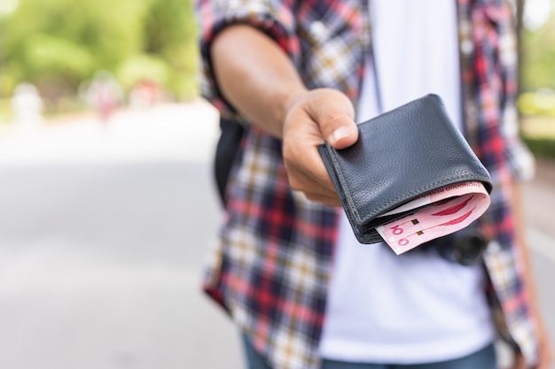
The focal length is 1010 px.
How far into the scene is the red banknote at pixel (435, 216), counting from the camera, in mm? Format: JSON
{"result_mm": 696}

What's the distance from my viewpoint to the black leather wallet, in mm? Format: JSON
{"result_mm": 702}

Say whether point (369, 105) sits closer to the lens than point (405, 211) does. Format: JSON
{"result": false}

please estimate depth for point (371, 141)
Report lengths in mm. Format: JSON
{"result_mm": 728}

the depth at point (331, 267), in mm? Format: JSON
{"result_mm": 894}

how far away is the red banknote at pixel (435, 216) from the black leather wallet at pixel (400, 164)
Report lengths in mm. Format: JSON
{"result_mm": 44}

